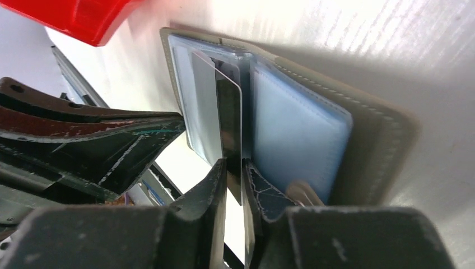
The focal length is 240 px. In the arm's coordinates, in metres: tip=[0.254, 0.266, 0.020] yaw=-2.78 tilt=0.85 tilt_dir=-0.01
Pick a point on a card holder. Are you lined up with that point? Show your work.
Card holder: at (322, 103)
Spot straight below the gripper: (250, 152)
Gap right in the picture ≈ 0.047 m
Gap up in the picture ≈ 0.057 m
Picture right, in the arm's axes = (cos(yaw), sin(yaw)) = (cos(-2.78), sin(-2.78)) = (-0.935, -0.354)
Picture up, in the arm's axes = (-sin(yaw), cos(yaw)) = (0.354, -0.935)
Move = gap right × picture right + gap up × picture up = 0.047 × (-0.935, -0.354) + 0.057 × (0.354, -0.935) = (-0.024, -0.070) m
Target = tip + move = (0.254, 0.266) + (-0.024, -0.070) = (0.230, 0.196) m
Distance to move = √((-0.024)² + (-0.070)²) = 0.074 m
Lined up (within 0.02 m)? 0.074 ≥ 0.02, so no
